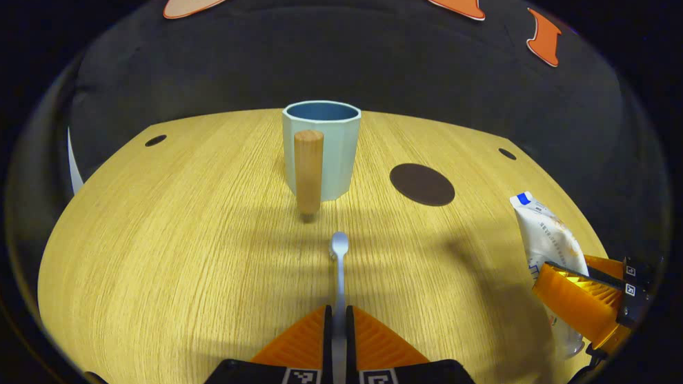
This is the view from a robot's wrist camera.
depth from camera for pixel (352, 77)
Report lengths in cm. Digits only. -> 42.1
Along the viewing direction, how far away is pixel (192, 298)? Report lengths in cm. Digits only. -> 13.9
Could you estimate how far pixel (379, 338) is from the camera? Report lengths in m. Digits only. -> 0.085
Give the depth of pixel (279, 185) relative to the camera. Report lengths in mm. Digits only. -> 266
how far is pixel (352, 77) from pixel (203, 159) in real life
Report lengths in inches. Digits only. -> 13.8
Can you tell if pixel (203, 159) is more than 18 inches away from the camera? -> No.
